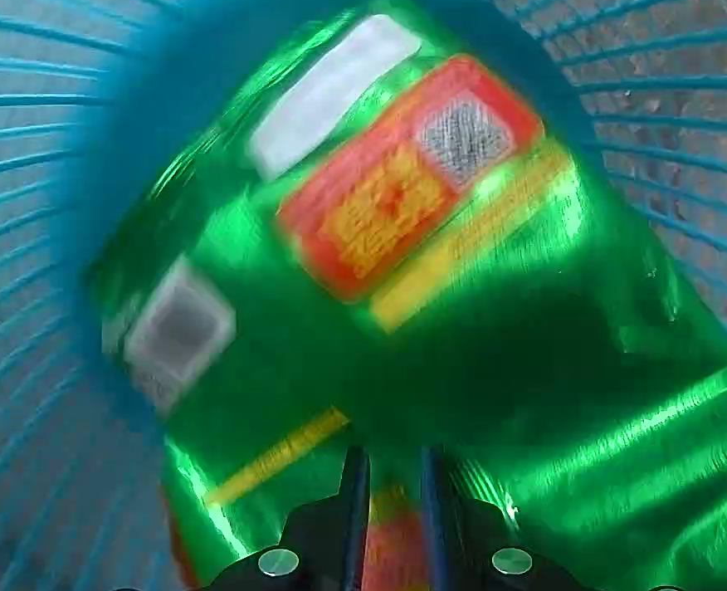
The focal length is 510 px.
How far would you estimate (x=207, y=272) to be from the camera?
12.2cm

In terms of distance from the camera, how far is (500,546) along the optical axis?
0.242 feet

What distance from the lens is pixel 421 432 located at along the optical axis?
11.0 cm

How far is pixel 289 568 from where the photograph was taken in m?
0.07

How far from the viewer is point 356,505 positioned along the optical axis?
8.7cm

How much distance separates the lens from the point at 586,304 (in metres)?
0.10

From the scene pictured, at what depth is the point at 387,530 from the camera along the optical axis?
107 millimetres

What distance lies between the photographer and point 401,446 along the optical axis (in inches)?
4.38

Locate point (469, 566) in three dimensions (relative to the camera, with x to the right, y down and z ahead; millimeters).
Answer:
(16, 42, 69)

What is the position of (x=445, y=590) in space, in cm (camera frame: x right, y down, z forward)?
(1.2, 4.3, 6.6)

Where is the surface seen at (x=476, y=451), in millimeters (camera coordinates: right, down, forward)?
(25, 34, 108)

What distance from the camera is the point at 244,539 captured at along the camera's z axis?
0.380ft
